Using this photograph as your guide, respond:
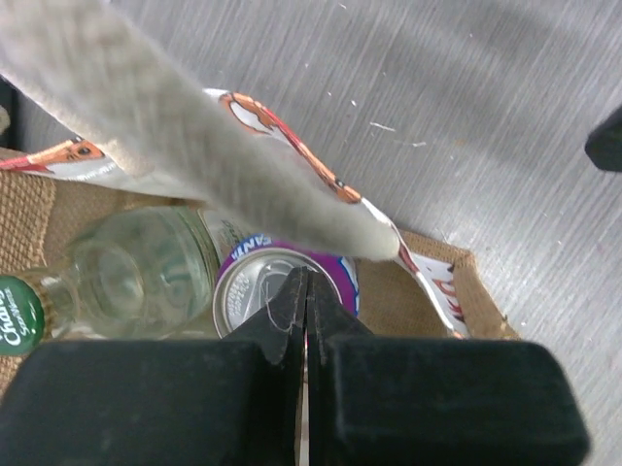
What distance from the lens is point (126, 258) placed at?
15.6 centimetres

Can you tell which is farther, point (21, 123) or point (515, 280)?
point (21, 123)

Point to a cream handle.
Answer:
[176,146]

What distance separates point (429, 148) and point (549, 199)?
3.15 inches

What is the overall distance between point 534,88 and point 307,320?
0.22 metres

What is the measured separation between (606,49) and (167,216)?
26.2 centimetres

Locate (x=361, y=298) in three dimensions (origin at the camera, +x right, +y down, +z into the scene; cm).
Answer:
(3.5, 4.5, 26.6)

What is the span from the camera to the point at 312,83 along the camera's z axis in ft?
0.84

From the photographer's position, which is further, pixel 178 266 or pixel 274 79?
pixel 274 79

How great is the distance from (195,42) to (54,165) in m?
0.17

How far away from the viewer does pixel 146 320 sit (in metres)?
0.16

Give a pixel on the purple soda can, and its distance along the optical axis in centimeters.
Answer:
(248, 292), 15.6 centimeters

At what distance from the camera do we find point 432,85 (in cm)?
24.1

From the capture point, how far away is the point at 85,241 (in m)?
0.15

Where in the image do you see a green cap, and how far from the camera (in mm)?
(17, 315), 116 mm

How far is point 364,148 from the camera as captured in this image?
25.4 centimetres

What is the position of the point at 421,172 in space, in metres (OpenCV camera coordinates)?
(0.072, -0.041, 0.248)

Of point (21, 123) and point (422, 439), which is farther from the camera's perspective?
point (21, 123)

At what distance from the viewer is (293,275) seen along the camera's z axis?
13.6cm

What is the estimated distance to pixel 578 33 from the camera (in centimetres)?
22.1

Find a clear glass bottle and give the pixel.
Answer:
(137, 273)
